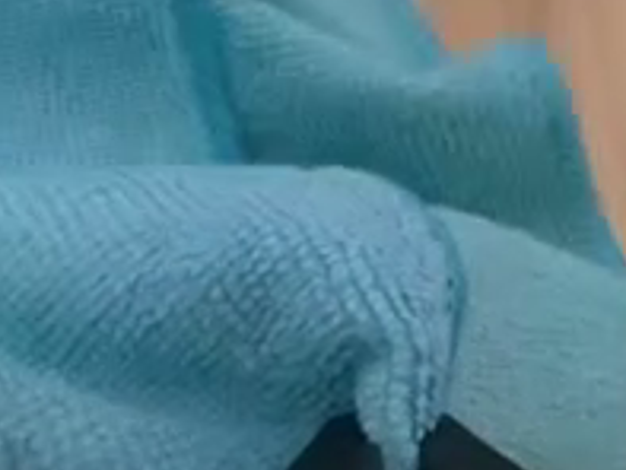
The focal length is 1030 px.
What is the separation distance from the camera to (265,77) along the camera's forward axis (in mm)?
160

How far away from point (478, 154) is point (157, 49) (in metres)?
0.052

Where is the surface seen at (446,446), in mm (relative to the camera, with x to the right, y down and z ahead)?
(13, 20, 96)

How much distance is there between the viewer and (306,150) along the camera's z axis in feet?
0.528

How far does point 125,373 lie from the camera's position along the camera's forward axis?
11.7 cm

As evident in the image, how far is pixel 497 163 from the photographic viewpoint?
164 mm

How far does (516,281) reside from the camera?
13.8 cm

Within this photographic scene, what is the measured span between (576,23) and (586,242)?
71 millimetres

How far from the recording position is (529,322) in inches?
5.37

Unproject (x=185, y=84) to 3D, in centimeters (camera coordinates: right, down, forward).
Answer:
(-1.9, -2.3, 15.8)

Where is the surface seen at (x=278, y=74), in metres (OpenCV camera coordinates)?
(-0.005, -0.025, 0.160)

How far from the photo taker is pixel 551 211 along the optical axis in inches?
6.60

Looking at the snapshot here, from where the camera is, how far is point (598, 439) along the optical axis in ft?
0.454

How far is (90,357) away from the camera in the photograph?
0.382ft

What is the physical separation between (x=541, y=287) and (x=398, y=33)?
0.076m
